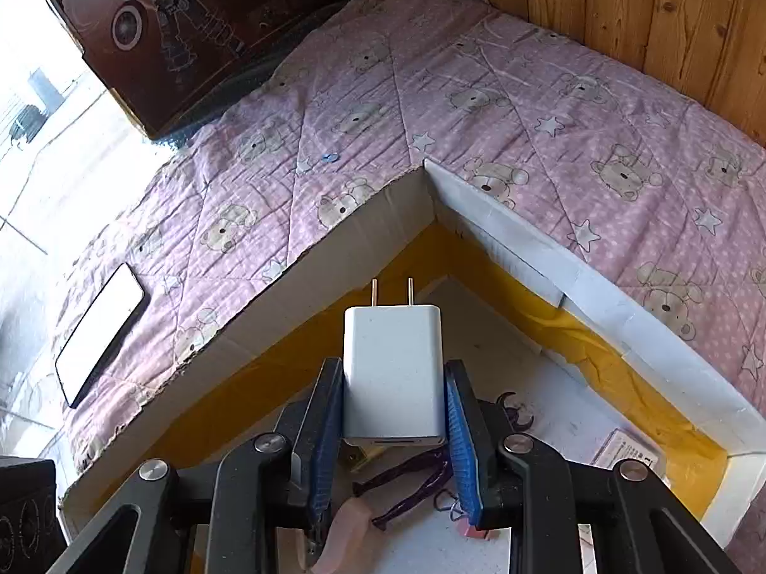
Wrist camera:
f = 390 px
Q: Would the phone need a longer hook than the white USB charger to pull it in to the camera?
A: Yes.
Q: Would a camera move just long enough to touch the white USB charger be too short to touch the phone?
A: Yes.
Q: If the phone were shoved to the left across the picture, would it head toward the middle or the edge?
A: The edge.
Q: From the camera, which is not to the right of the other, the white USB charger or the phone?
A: The phone.
